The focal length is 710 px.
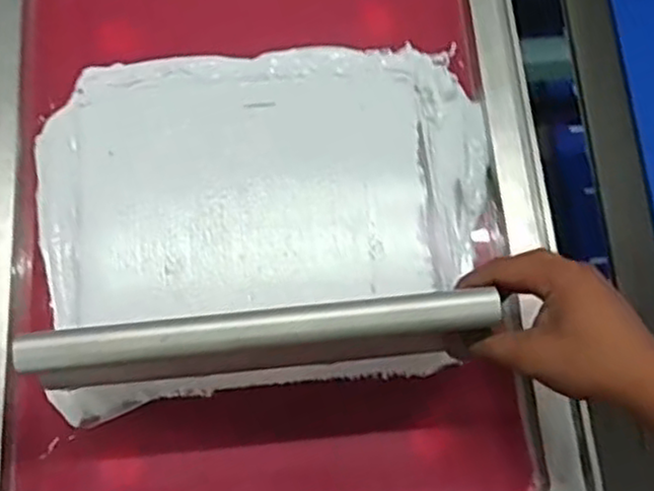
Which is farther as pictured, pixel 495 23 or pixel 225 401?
pixel 495 23

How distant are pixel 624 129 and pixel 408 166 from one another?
202 mm

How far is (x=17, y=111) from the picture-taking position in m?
0.606

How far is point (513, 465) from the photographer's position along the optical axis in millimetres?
565

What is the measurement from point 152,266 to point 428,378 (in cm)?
24.5

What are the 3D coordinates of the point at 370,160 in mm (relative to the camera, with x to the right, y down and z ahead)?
(37, -75, 630)

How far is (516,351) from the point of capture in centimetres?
45.5

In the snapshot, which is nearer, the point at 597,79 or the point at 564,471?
the point at 564,471

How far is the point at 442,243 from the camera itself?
1.994ft

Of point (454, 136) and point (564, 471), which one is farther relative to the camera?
point (454, 136)

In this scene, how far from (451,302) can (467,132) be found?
8.90 inches

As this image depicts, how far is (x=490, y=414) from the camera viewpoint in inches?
22.58

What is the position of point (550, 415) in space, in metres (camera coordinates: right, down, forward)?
(0.168, 0.129, 0.552)

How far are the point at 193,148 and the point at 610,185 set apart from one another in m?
0.368

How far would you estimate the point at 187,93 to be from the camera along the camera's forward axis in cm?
62.9

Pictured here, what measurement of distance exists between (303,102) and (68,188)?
8.67 inches

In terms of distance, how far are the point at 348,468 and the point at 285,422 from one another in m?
0.061

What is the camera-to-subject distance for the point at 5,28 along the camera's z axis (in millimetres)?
624

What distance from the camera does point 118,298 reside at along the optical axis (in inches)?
22.73

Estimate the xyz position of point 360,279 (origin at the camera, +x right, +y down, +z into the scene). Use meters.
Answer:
(0.027, 0.028, 0.597)

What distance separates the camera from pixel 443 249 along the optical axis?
1.990ft
